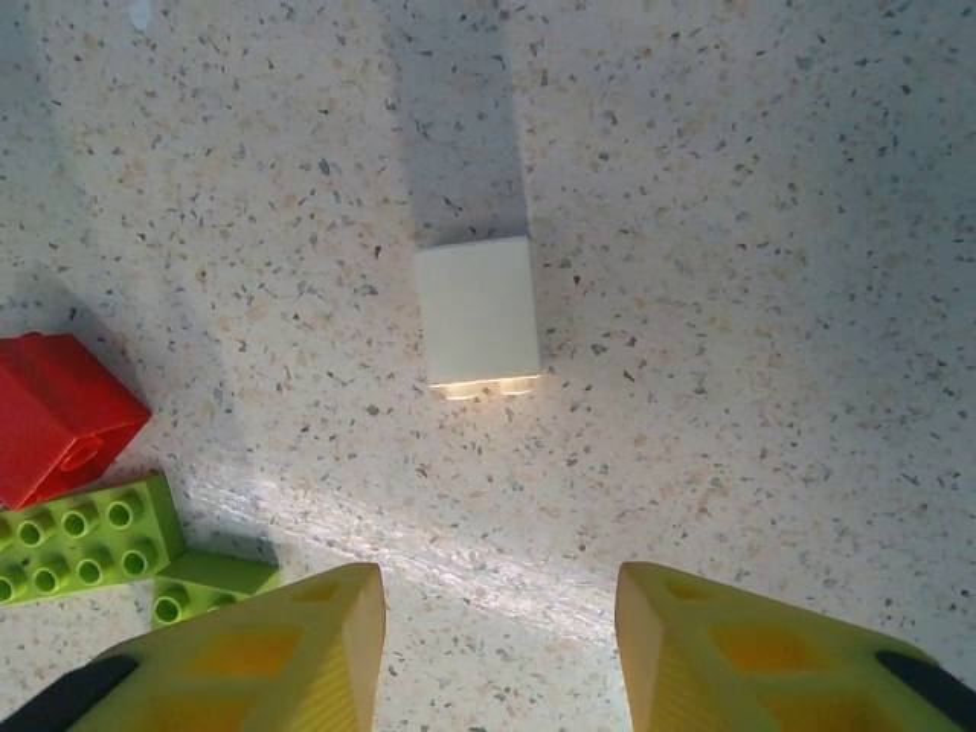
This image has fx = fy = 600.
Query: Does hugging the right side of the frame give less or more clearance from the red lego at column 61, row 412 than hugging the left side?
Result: more
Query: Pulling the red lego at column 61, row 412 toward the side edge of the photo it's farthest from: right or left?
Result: right
